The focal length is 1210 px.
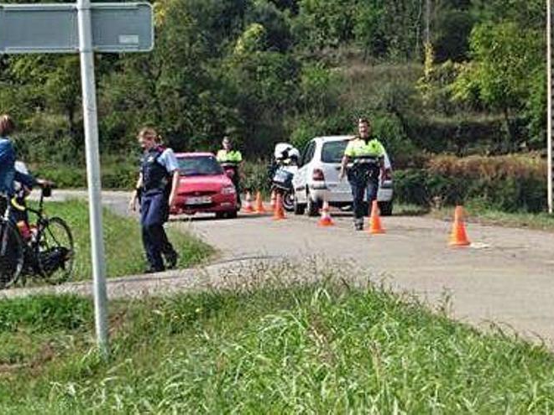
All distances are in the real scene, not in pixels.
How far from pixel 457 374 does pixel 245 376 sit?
1.11 metres

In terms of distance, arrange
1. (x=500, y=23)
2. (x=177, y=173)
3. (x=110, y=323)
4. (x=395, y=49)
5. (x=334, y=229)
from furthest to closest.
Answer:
(x=395, y=49), (x=500, y=23), (x=334, y=229), (x=177, y=173), (x=110, y=323)

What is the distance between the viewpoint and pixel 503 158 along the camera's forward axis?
48818mm

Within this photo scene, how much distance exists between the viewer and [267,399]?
562 centimetres

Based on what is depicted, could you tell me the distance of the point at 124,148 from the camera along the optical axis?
6221 cm

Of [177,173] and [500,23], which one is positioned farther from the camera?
[500,23]

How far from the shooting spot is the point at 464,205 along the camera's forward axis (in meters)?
28.2

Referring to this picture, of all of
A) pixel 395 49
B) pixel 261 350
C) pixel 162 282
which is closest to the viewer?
pixel 261 350

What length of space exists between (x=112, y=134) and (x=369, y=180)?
145ft

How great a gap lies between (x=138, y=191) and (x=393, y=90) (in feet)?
156

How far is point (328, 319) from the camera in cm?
744

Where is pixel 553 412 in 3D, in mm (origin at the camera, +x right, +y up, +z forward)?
(1162, -861, 5062)

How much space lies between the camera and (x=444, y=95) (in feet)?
208

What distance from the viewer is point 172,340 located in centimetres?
851

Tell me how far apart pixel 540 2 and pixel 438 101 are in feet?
29.5

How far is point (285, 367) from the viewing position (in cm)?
611

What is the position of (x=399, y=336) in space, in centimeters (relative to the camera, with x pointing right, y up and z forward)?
(68, -72, 677)

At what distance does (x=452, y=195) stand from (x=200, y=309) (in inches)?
982

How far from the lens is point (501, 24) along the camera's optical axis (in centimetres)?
5355

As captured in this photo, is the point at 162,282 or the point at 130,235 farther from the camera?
the point at 130,235

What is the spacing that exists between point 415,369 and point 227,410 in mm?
925

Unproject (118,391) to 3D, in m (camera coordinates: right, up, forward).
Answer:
(-0.88, -1.03, 6.78)

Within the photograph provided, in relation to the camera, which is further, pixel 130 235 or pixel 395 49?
pixel 395 49
